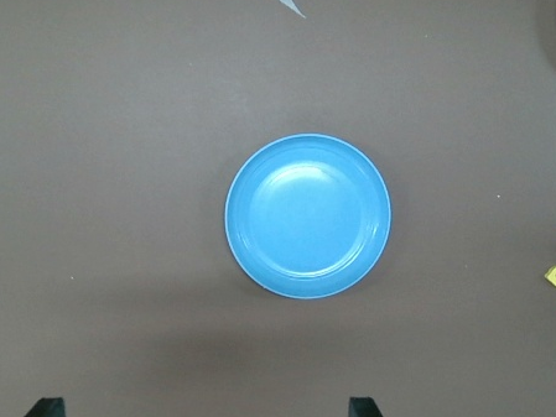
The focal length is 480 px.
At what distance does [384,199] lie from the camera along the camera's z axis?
1.906 feet

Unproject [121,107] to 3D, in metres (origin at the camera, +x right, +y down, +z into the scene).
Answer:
(-0.190, -0.123, 0.573)

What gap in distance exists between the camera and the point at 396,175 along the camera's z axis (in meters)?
0.60

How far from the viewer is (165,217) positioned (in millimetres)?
585

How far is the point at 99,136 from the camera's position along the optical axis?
1.879 feet

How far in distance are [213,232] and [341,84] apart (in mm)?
237

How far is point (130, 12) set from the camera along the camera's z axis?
0.57 meters

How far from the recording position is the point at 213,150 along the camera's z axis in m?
0.58

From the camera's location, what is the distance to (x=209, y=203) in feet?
1.93

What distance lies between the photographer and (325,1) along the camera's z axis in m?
0.58

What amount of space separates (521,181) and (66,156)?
562 millimetres

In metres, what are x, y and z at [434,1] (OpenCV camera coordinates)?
(0.184, -0.246, 0.594)

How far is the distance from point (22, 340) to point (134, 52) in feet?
1.27

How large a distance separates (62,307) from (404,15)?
552 millimetres

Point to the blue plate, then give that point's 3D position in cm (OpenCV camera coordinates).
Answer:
(306,215), at (3.4, 0.9, 59.0)
